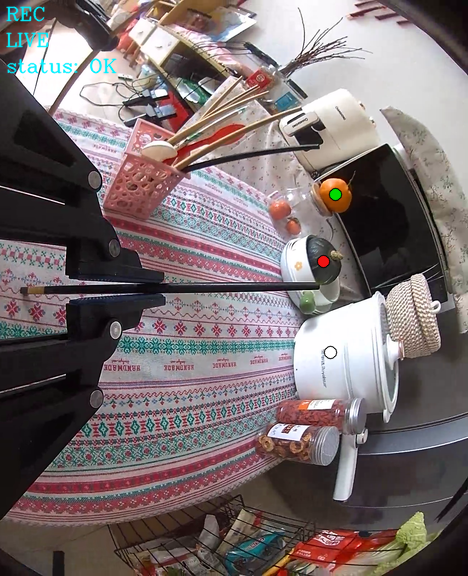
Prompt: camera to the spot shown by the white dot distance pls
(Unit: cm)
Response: 31.2

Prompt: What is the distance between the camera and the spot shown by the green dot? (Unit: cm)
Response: 38.9

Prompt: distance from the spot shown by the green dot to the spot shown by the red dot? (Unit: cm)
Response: 15.5

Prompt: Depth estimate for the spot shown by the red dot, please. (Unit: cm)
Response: 38.7

